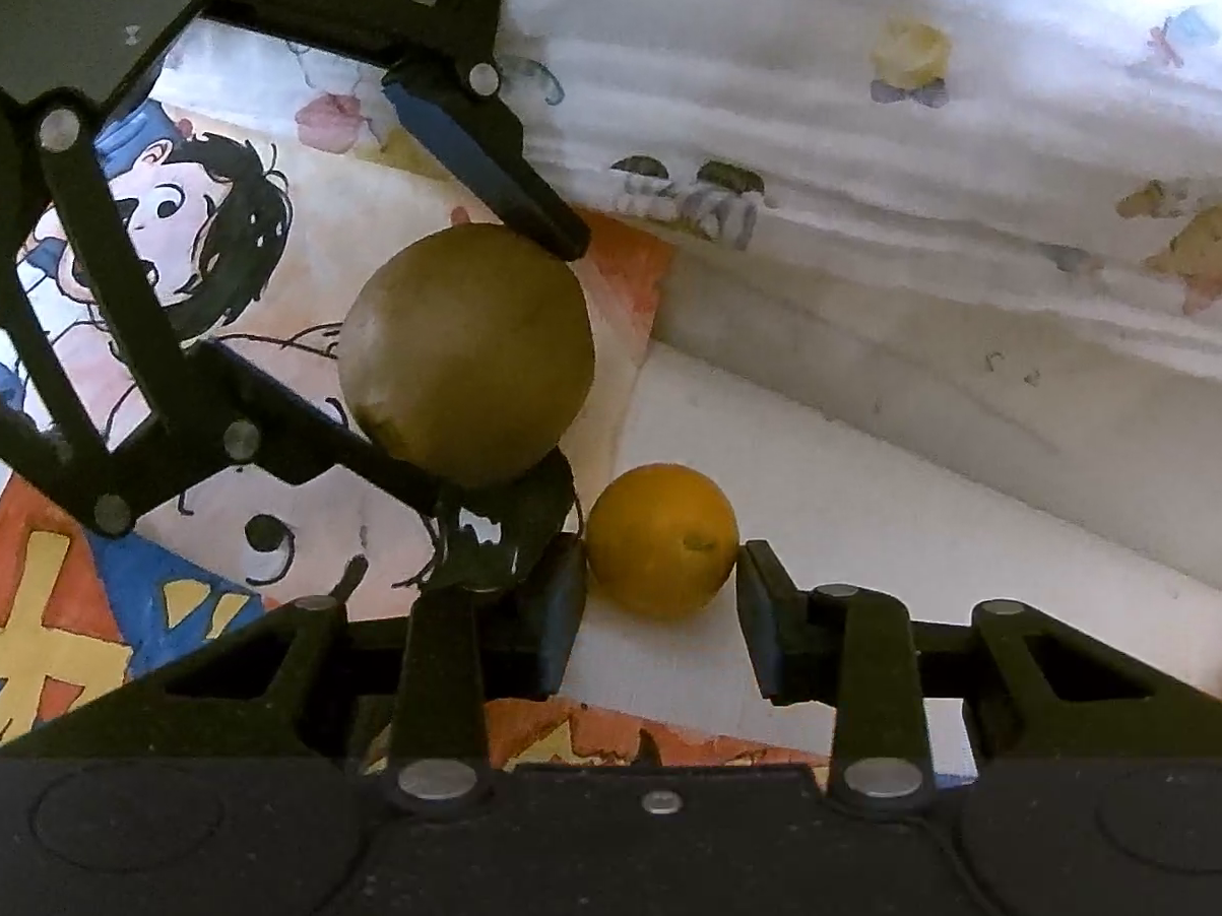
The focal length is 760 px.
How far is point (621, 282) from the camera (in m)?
0.201
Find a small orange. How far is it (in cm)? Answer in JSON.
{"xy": [664, 541], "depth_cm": 13.3}
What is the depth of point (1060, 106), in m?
0.111
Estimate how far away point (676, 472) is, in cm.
14.2
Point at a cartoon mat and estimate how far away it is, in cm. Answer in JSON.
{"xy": [75, 653], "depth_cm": 11.5}
